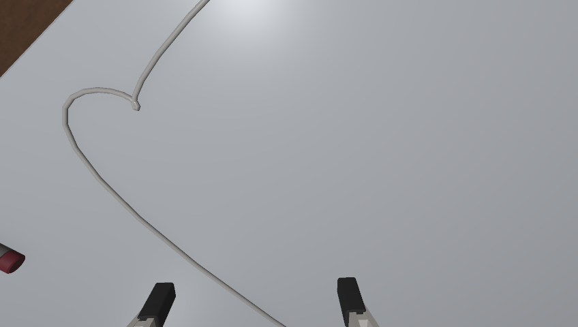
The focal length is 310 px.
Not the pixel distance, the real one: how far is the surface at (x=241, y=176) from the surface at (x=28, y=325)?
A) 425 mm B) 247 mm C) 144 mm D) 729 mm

B

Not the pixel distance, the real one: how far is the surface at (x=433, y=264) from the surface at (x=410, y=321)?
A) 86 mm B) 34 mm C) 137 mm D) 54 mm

D

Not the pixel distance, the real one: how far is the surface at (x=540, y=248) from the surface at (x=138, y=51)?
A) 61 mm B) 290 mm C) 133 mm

B

